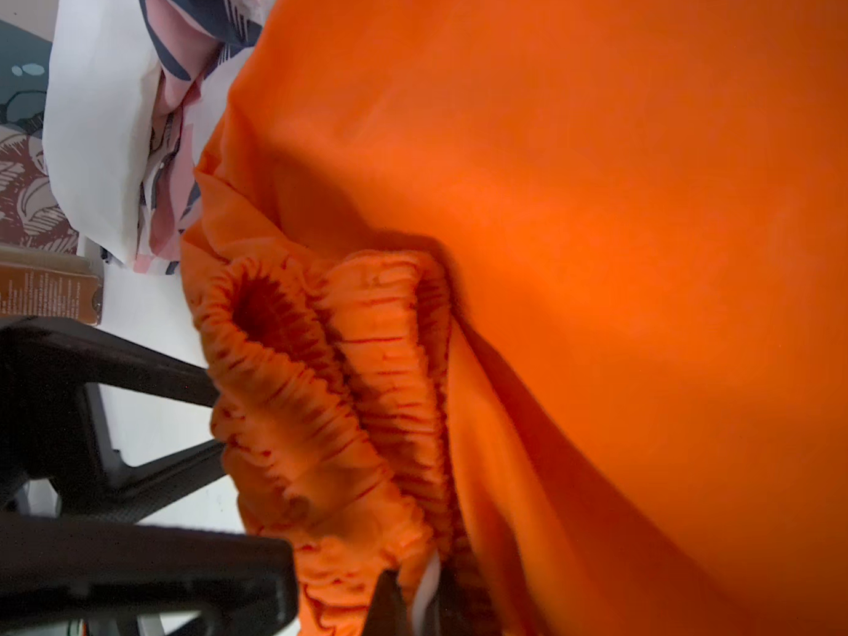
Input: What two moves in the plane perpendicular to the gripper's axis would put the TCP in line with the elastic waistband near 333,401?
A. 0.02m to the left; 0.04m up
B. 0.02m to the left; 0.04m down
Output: A.
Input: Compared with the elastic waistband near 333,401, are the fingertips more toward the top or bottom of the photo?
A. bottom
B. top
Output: A.
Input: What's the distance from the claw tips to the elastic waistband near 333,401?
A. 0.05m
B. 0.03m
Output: A.
